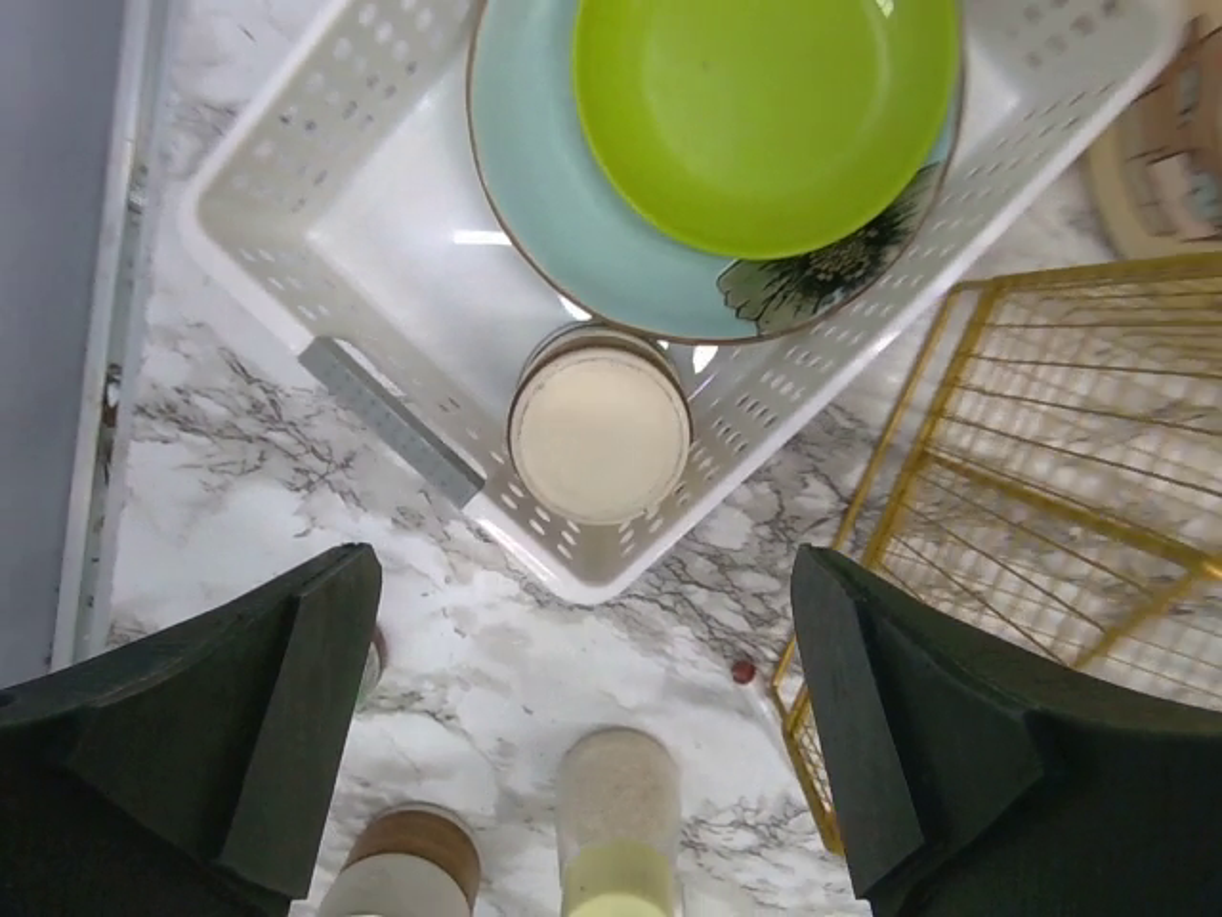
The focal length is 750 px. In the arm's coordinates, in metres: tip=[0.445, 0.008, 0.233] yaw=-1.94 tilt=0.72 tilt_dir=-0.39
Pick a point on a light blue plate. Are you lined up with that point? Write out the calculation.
Light blue plate: at (642, 281)
Spot straight below the gripper: (592, 467)
Gap right in the image ≈ 0.021 m
Gap up in the image ≈ 0.071 m
Image right, in the arm's axes = (cos(yaw), sin(yaw)) = (cos(-1.94), sin(-1.94)) = (-0.361, -0.933)
Image up, in the arm's axes = (-sin(yaw), cos(yaw)) = (0.933, -0.361)
Move = gap right × image right + gap up × image up = 0.021 × (-0.361, -0.933) + 0.071 × (0.933, -0.361) = (0.059, -0.045) m
Goal = tip + move = (0.445, 0.008) + (0.059, -0.045) = (0.504, -0.037) m
Length of the move = √(0.059² + (-0.045)²) = 0.074 m
Lined up (within 0.02 m)? 0.074 ≥ 0.02, so no
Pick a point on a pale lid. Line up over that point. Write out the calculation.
Pale lid: at (600, 425)
Spot straight below the gripper: (592, 467)
Gap right in the image ≈ 0.002 m
Gap up in the image ≈ 0.016 m
Image right, in the arm's axes = (cos(yaw), sin(yaw)) = (cos(-1.94), sin(-1.94)) = (-0.361, -0.933)
Image up, in the arm's axes = (-sin(yaw), cos(yaw)) = (0.933, -0.361)
Move = gap right × image right + gap up × image up = 0.002 × (-0.361, -0.933) + 0.016 × (0.933, -0.361) = (0.014, -0.008) m
Goal = tip + move = (0.445, 0.008) + (0.014, -0.008) = (0.459, 0.000) m
Length of the move = √(0.014² + (-0.008)²) = 0.016 m
Already lined up (within 0.02 m)? 0.016 < 0.02, so yes
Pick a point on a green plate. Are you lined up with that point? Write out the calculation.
Green plate: at (760, 125)
Spot straight below the gripper: (592, 467)
Gap right in the image ≈ 0.069 m
Gap up in the image ≈ 0.134 m
Image right, in the arm's axes = (cos(yaw), sin(yaw)) = (cos(-1.94), sin(-1.94)) = (-0.361, -0.933)
Image up, in the arm's axes = (-sin(yaw), cos(yaw)) = (0.933, -0.361)
Move = gap right × image right + gap up × image up = 0.069 × (-0.361, -0.933) + 0.134 × (0.933, -0.361) = (0.100, -0.113) m
Goal = tip + move = (0.445, 0.008) + (0.100, -0.113) = (0.545, -0.105) m
Length of the move = √(0.100² + (-0.113)²) = 0.151 m
Lined up (within 0.02 m)? 0.151 ≥ 0.02, so no
